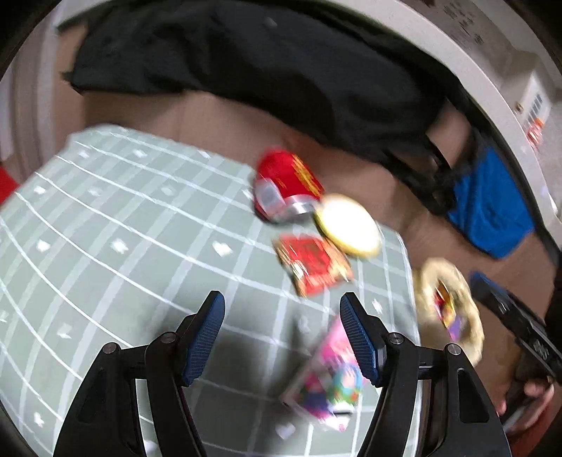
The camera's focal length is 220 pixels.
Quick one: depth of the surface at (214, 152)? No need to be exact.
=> Maybe 32 cm.
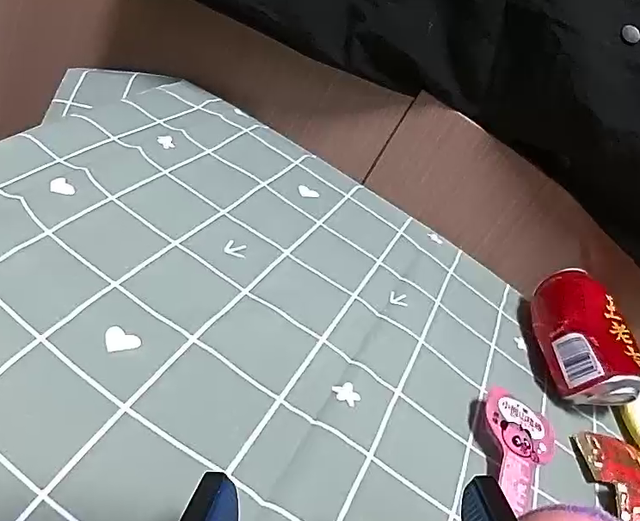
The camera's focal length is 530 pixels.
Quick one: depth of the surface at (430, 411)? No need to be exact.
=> Maybe 26 cm.
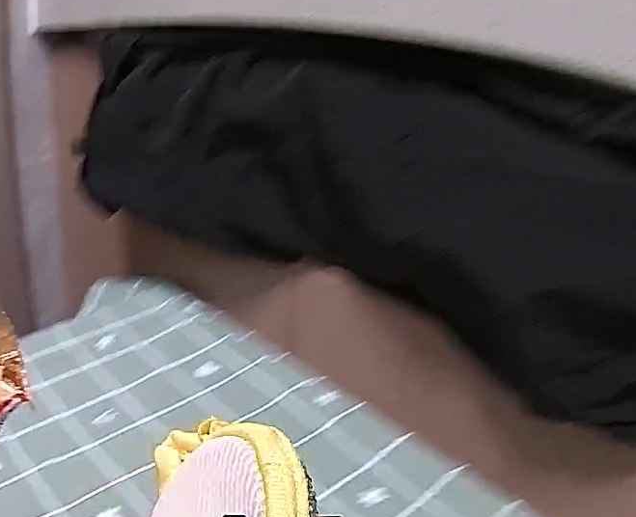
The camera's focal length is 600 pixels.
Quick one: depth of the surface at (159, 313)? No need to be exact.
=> Maybe 56 cm.
